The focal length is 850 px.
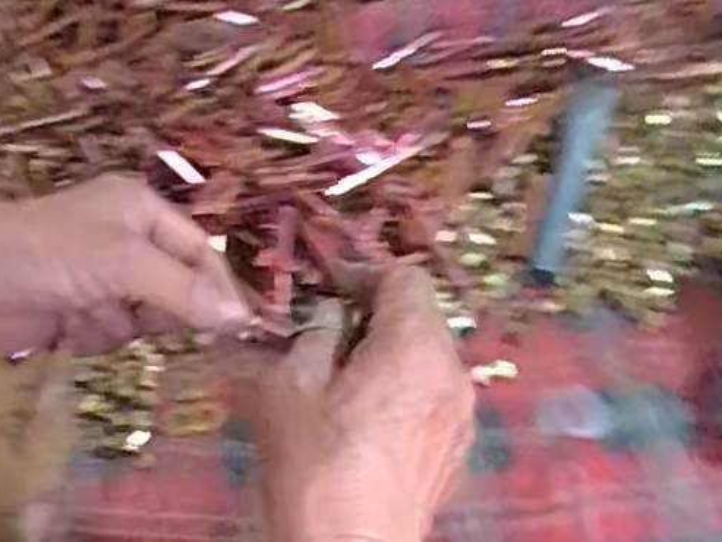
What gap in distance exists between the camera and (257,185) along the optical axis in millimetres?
611

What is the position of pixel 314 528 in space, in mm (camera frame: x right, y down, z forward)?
(-15, 80, 266)

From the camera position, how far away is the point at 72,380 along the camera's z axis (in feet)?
1.834

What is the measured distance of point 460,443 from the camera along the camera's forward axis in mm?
302

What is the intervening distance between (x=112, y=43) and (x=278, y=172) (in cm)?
33.6

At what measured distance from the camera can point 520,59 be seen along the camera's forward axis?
0.916 meters

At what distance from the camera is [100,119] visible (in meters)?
0.782

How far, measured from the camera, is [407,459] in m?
0.276

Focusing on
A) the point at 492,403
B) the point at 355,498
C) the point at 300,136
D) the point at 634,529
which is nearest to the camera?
the point at 355,498

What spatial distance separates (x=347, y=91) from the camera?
92.4 centimetres

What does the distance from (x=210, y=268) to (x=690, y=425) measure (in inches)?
13.13

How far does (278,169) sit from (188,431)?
212 mm

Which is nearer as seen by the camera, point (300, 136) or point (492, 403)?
point (492, 403)

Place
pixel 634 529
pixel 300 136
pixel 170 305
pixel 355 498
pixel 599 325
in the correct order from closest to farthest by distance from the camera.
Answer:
1. pixel 355 498
2. pixel 170 305
3. pixel 634 529
4. pixel 599 325
5. pixel 300 136

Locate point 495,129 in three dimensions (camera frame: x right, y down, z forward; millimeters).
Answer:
(120, -126, 762)

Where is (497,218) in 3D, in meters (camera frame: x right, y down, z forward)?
(0.108, -0.041, 0.679)

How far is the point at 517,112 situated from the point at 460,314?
9.79 inches

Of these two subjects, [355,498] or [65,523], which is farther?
[65,523]

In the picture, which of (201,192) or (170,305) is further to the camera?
(201,192)

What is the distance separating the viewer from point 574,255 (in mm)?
646

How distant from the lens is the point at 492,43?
3.113 ft

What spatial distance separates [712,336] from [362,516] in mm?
401

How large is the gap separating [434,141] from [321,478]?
1.698ft
